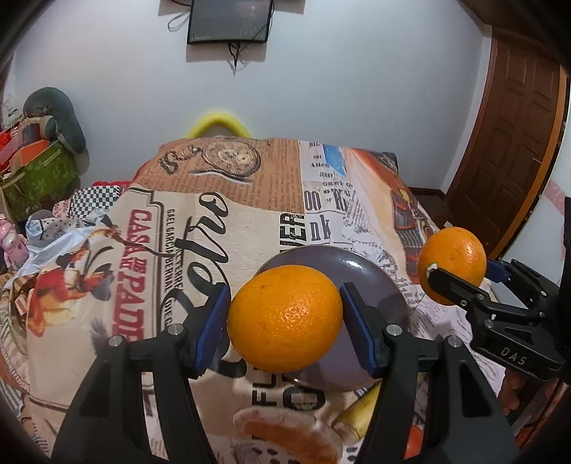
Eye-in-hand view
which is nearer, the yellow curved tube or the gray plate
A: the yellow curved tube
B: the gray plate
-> B
